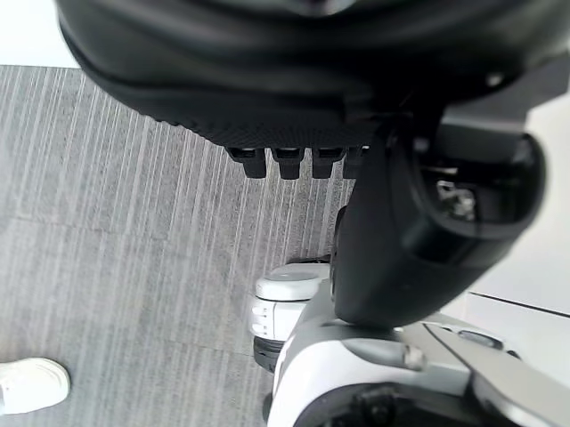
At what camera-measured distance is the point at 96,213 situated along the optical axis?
650 millimetres

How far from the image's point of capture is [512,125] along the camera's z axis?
0.150 ft

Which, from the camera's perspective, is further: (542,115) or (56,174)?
(56,174)

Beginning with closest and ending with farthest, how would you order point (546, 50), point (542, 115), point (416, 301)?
point (546, 50) → point (416, 301) → point (542, 115)

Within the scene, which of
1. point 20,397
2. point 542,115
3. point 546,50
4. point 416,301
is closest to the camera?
point 546,50

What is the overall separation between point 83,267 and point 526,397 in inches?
32.08

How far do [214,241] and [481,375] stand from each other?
605 millimetres

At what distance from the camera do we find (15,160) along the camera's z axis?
2.191ft

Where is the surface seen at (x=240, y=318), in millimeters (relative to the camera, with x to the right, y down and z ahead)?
(-130, 212, 618)

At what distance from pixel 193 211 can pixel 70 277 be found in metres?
0.340

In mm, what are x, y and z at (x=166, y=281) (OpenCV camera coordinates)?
(-310, 128, 633)

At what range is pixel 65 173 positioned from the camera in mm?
660

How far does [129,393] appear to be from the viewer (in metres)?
0.622

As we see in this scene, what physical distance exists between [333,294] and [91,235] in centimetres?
74.1

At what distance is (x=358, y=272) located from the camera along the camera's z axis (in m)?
0.072

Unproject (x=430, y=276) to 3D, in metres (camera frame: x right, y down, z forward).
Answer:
(0.026, 0.010, 0.053)

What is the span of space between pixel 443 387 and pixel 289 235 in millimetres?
541

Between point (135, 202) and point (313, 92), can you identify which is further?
point (135, 202)

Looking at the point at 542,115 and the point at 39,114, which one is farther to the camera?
the point at 39,114

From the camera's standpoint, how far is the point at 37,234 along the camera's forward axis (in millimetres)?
654

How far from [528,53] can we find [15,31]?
1.092m

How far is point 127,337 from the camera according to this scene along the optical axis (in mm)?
630

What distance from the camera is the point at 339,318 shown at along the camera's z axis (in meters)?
0.110
